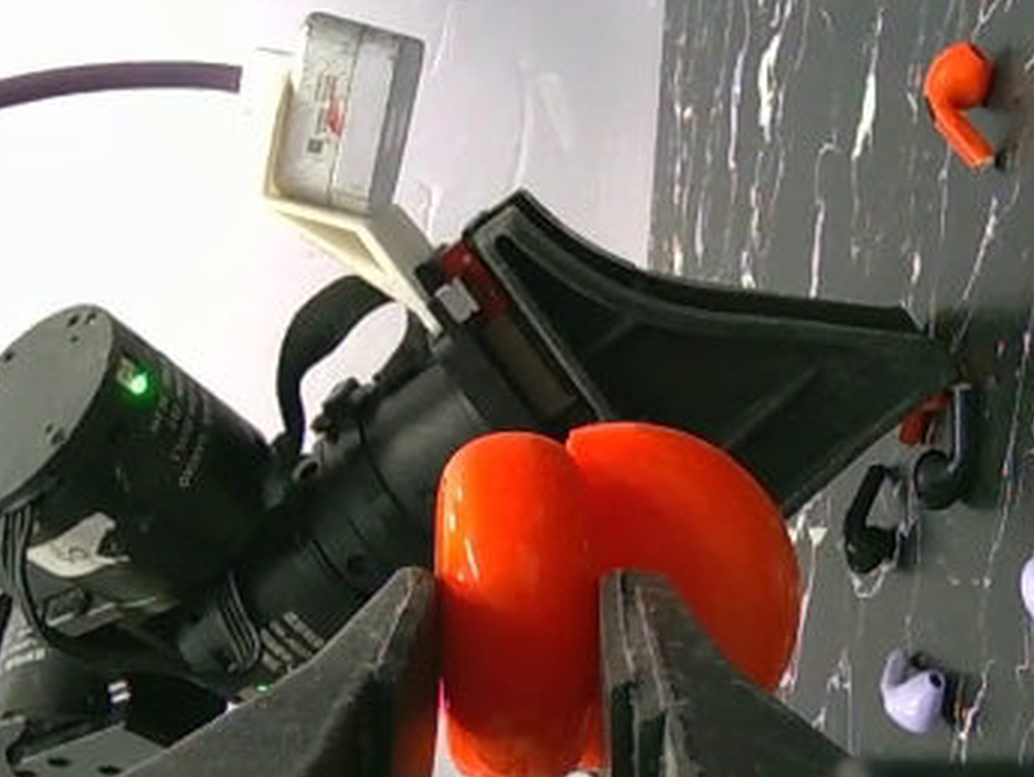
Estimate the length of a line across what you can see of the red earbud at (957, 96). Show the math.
True size ≈ 2.6 cm
Edges: (956, 46), (960, 154)
Size in pixels = √((960 − 956)² + (154 − 46)²) = 108 px
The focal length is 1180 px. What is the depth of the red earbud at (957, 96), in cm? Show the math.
Depth = focal length × true size ÷ size in pixels = 1180 × 2.6 ÷ 108 = 28.4 cm
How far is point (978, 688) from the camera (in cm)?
28.7
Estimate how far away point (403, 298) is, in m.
0.27
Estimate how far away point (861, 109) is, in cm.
37.7
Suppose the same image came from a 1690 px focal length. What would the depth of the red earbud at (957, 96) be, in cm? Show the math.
Depth = focal length × true size ÷ size in pixels = 1690 × 2.6 ÷ 108 = 40.7 cm
